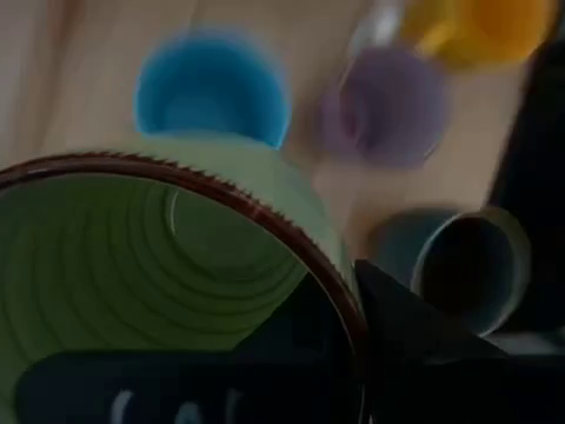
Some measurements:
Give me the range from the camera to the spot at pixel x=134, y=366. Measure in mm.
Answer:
36 millimetres
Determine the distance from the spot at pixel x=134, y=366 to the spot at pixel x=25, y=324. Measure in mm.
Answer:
104 millimetres
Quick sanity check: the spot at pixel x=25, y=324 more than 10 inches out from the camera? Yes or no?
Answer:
no
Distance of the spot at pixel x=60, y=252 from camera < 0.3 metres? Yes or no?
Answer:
yes
